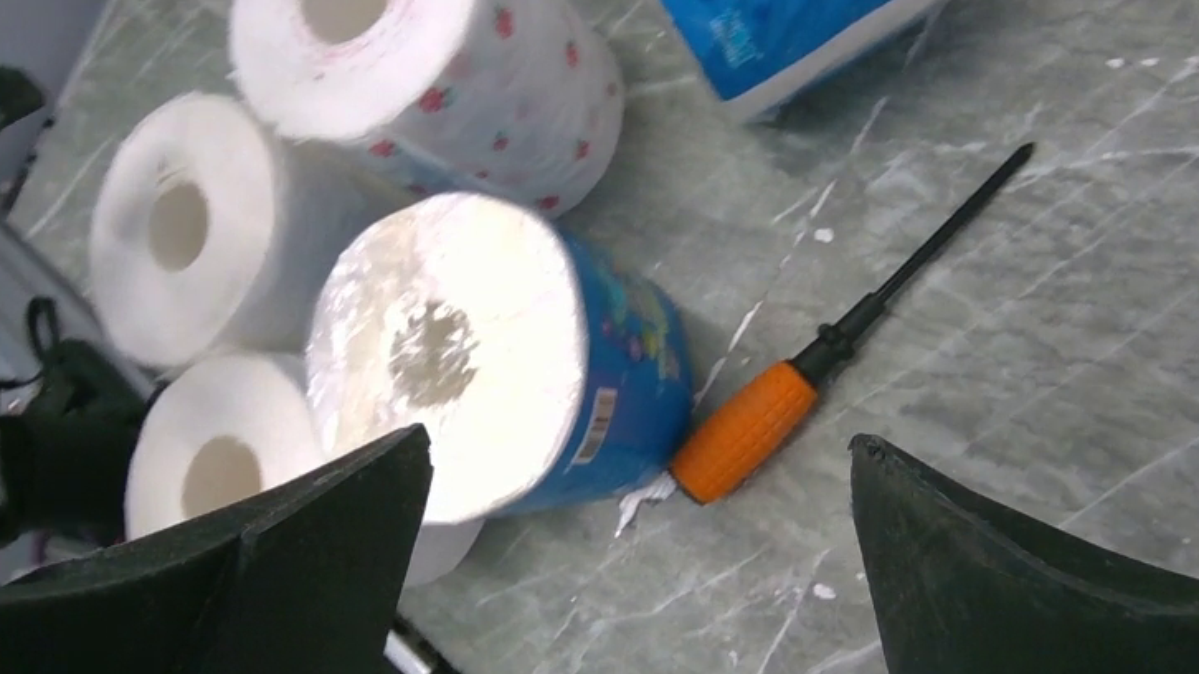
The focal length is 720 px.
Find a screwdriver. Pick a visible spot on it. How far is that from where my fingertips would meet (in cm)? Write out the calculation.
Where the fingertips would meet: at (634, 447), depth ≈ 14.9 cm
Screwdriver: at (767, 427), depth ≈ 27.2 cm
Forward = object depth − fingertip depth = 27.2 − 14.9 = 12.3 cm
Right of the fingertips ≈ 4.6 cm
Down from the fingertips ≈ 0.8 cm
Straight-line distance = √(forward² + right² + down²) = √(12.3² + 4.6² + 0.8²) = 13.2 cm
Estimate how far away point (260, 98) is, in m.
0.26
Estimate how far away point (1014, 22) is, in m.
0.28
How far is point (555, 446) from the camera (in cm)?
21.2
